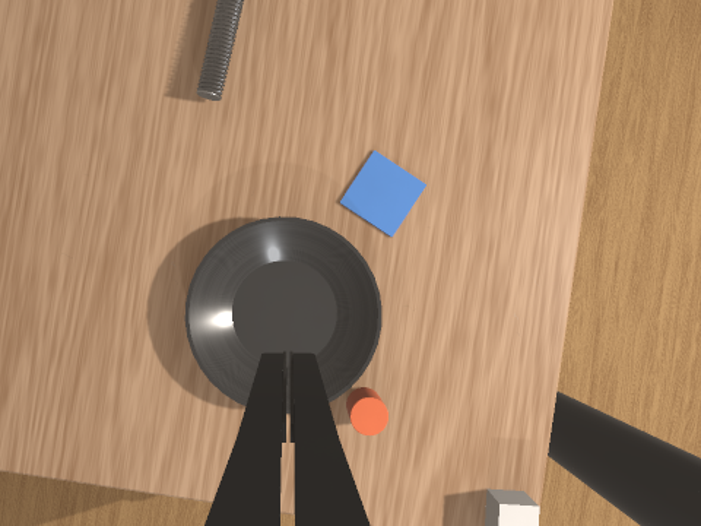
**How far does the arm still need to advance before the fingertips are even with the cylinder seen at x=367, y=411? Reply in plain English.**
231 mm forward.

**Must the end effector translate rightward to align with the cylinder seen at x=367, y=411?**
Yes

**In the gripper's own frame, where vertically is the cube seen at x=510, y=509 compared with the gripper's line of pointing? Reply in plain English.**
231 mm down in the tool frame.

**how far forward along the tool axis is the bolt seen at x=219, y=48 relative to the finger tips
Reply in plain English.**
Around 328 mm to go.

